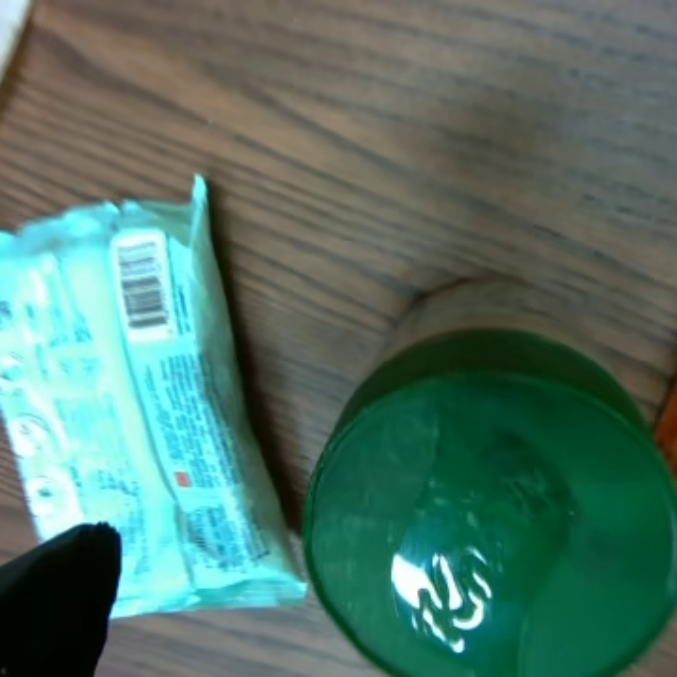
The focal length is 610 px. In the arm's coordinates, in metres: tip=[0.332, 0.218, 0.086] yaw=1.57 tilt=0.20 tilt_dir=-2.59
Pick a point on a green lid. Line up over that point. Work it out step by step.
Green lid: at (499, 533)
Going straight down, the gripper lands at: (412, 534)
Error right in the picture: about 0.015 m
Error up in the picture: about 0.001 m
Picture right, in the arm's axes = (cos(yaw), sin(yaw)) = (cos(1.57), sin(1.57)) = (0.001, 1.000)
Picture up, in the arm's axes = (-sin(yaw), cos(yaw)) = (-1.000, 0.001)
Move = error right * picture right + error up * picture up = 0.015 * (0.001, 1.000) + 0.001 * (-1.000, 0.001) = (-0.001, 0.015) m
Target = tip + move = (0.332, 0.218) + (-0.001, 0.015) = (0.331, 0.233) m
Length of the move = sqrt((-0.001)^2 + 0.015^2) = 0.015 m
Lined up to begin with (within 0.02 m)? 0.015 < 0.02, so yes
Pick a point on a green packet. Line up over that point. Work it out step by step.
Green packet: at (94, 298)
Going straight down, the gripper lands at: (412, 534)
Error right in the picture: about -0.098 m
Error up in the picture: about 0.024 m
Picture right, in the arm's axes = (cos(yaw), sin(yaw)) = (cos(1.57), sin(1.57)) = (0.001, 1.000)
Picture up, in the arm's axes = (-sin(yaw), cos(yaw)) = (-1.000, 0.001)
Move = error right * picture right + error up * picture up = -0.098 * (0.001, 1.000) + 0.024 * (-1.000, 0.001) = (-0.024, -0.098) m
Target = tip + move = (0.332, 0.218) + (-0.024, -0.098) = (0.308, 0.120) m
Length of the move = sqrt((-0.024)^2 + (-0.098)^2) = 0.101 m
Lined up to begin with (within 0.02 m)? 0.101 >= 0.02, so no
